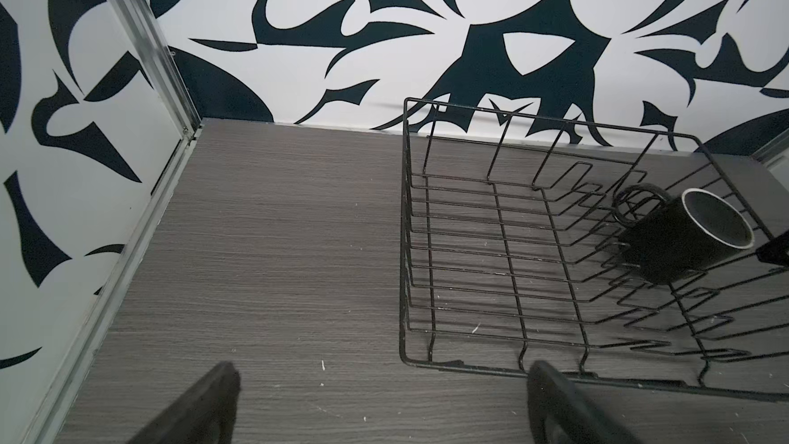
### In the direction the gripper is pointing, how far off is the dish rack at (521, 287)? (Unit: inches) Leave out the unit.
10.1

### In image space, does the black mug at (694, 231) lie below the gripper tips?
no

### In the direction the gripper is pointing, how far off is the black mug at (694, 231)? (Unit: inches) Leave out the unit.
9.1

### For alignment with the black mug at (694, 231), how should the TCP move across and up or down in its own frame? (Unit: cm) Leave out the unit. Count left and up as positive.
(-36.4, -8.5)

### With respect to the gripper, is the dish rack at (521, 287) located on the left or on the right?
right

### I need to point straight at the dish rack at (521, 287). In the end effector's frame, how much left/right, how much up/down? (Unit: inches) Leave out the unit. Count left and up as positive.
(-7.8, -7.1)

